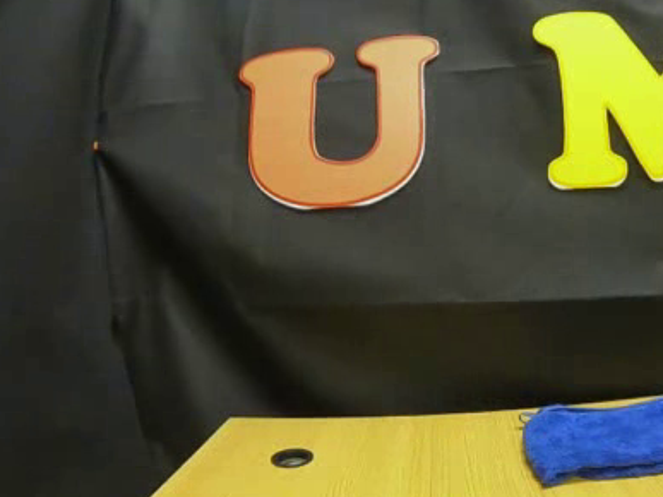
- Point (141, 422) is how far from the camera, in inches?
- 34.2 inches
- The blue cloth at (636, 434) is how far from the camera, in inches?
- 19.8 inches
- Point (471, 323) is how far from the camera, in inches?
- 27.9 inches
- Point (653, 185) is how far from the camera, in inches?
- 25.2 inches
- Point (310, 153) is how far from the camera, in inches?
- 31.6 inches
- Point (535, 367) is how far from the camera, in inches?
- 27.1 inches
